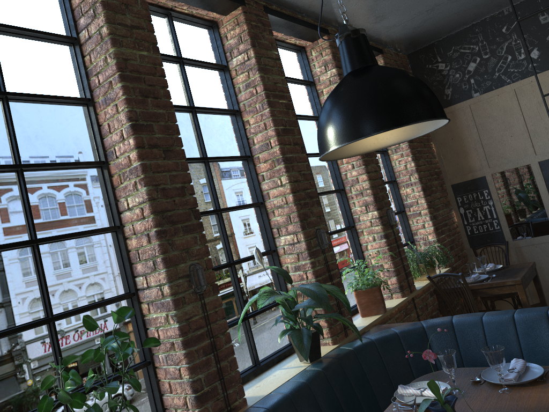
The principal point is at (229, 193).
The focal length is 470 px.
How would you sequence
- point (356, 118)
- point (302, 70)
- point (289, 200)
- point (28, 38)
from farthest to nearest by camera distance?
1. point (302, 70)
2. point (289, 200)
3. point (28, 38)
4. point (356, 118)

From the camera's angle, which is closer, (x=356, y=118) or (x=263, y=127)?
(x=356, y=118)

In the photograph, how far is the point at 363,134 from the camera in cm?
172

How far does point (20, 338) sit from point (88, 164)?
0.86 metres

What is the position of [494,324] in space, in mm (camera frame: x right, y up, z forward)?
(1551, -764, 2768)

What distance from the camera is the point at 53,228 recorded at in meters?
2.17

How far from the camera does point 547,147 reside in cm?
491

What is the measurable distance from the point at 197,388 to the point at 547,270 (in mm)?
4514

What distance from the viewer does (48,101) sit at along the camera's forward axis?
232 centimetres

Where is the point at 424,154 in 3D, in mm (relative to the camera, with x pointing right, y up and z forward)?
(2198, 441, 5337)

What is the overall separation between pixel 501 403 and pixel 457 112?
163 inches

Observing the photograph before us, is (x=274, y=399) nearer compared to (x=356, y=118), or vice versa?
(x=356, y=118)

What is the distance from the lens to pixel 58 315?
6.70 feet

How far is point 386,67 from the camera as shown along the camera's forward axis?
1848 millimetres

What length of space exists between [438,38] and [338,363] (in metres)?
4.31

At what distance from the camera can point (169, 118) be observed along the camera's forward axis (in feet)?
8.15

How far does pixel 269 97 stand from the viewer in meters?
3.26

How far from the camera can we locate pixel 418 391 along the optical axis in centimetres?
232

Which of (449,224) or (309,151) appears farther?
(449,224)

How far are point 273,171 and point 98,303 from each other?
5.05 feet

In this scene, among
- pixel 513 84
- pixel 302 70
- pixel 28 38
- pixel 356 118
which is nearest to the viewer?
pixel 356 118

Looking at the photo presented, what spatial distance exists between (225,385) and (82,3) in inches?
81.4

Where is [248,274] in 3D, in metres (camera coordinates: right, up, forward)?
(0.12, -0.53, 3.06)
